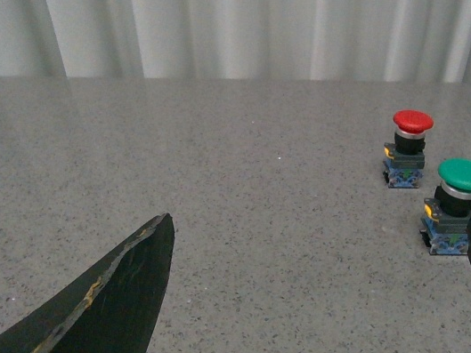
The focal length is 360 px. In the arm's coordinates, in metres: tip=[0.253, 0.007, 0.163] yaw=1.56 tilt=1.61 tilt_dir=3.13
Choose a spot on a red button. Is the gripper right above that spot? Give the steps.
Red button: at (416, 122)
Going straight down, the gripper lands: below the image
Offset right in the image ≈ 0.123 m
Offset up in the image ≈ 0.233 m
Image right, in the arm's axes = (cos(yaw), sin(yaw)) = (cos(1.56), sin(1.56)) = (0.011, 1.000)
Image up, in the arm's axes = (-sin(yaw), cos(yaw)) = (-1.000, 0.011)
Move = offset right × image right + offset up × image up = 0.123 × (0.011, 1.000) + 0.233 × (-1.000, 0.011) = (-0.232, 0.126) m
Goal = tip + move = (0.253, 0.007) + (-0.232, 0.126) = (0.021, 0.133) m
Length of the move = √((-0.232)² + 0.126²) = 0.264 m
Lined up (within 0.02 m)? 0.264 ≥ 0.02, so no
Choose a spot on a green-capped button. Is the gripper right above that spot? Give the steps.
Green-capped button: at (463, 173)
Going straight down, the gripper lands: below the image
Offset right in the image ≈ 0.130 m
Offset up in the image ≈ 0.145 m
Image right, in the arm's axes = (cos(yaw), sin(yaw)) = (cos(1.56), sin(1.56)) = (0.011, 1.000)
Image up, in the arm's axes = (-sin(yaw), cos(yaw)) = (-1.000, 0.011)
Move = offset right × image right + offset up × image up = 0.130 × (0.011, 1.000) + 0.145 × (-1.000, 0.011) = (-0.144, 0.132) m
Goal = tip + move = (0.253, 0.007) + (-0.144, 0.132) = (0.109, 0.139) m
Length of the move = √((-0.144)² + 0.132²) = 0.195 m
Lined up (within 0.02 m)? 0.195 ≥ 0.02, so no
